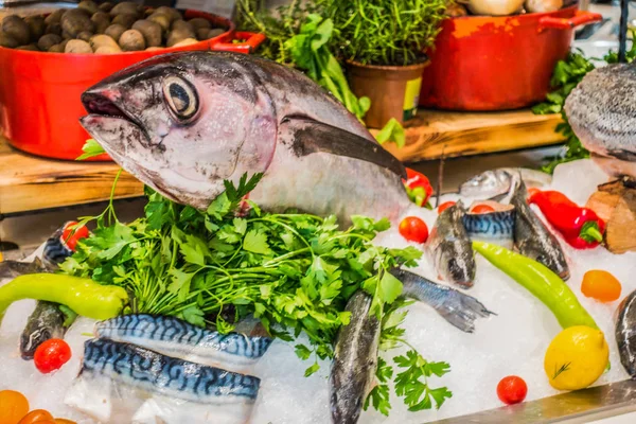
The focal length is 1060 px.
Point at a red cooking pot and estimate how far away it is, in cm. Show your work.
Position in the image: (498, 58)
Edges: (422, 88), (600, 18)
Size in the image = sqrt((600 - 422)^2 + (88 - 18)^2) = 191 px
Actual size: about 29.9 cm
Depth = focal length * actual size / size in the image = 1060 * 29.9 / 191 = 165.9 cm
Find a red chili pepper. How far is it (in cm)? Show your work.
Position in the image: (570, 218)
Edges: (533, 193), (601, 241)
Size in the image = sqrt((601 - 533)^2 + (241 - 193)^2) = 83 px
Actual size: about 10.4 cm
Depth = focal length * actual size / size in the image = 1060 * 10.4 / 83 = 132.8 cm
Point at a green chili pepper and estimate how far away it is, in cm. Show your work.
Position in the image: (539, 284)
Edges: (473, 242), (597, 328)
Size in the image = sqrt((597 - 473)^2 + (328 - 242)^2) = 151 px
Actual size: about 17.2 cm
Depth = focal length * actual size / size in the image = 1060 * 17.2 / 151 = 120.7 cm
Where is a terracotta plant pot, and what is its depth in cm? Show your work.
Position in the image: (387, 90)
Edges: (349, 80), (418, 99)
Size in the image = sqrt((418 - 349)^2 + (99 - 80)^2) = 72 px
Actual size: about 10.7 cm
Depth = focal length * actual size / size in the image = 1060 * 10.7 / 72 = 157.5 cm
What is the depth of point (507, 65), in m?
1.657
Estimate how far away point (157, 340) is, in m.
1.057
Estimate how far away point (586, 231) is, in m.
1.318
